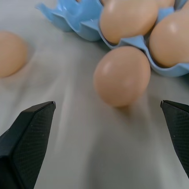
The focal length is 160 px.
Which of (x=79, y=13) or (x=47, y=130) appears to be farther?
(x=79, y=13)

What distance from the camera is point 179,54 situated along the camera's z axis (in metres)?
0.103

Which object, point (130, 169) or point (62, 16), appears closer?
point (130, 169)

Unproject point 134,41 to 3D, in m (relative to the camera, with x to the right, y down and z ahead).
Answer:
(0.031, -0.042, 0.119)

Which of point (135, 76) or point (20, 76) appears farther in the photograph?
point (20, 76)

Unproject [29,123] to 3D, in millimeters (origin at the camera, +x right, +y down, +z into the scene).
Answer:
(-28, 13, 68)

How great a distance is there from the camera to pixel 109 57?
110mm

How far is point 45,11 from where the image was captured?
0.180 metres

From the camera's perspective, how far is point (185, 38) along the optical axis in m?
0.099

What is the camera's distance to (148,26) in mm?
124

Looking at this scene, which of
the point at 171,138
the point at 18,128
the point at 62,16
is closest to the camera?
the point at 18,128

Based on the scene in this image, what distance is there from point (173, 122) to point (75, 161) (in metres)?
0.068

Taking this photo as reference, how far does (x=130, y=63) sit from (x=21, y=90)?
111mm

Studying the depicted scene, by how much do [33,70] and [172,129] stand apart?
0.478 feet

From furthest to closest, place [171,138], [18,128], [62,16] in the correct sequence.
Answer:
[62,16] → [171,138] → [18,128]

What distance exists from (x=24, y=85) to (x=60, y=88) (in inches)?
1.54

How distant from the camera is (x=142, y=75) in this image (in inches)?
4.06

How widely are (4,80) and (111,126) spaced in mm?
127

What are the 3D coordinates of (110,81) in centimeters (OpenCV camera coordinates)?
(1.1, -0.8, 10.2)

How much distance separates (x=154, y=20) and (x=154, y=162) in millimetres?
109

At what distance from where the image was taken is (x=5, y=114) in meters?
0.142

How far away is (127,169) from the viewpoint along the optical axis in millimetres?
99

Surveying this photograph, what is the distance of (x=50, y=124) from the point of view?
9.5 centimetres
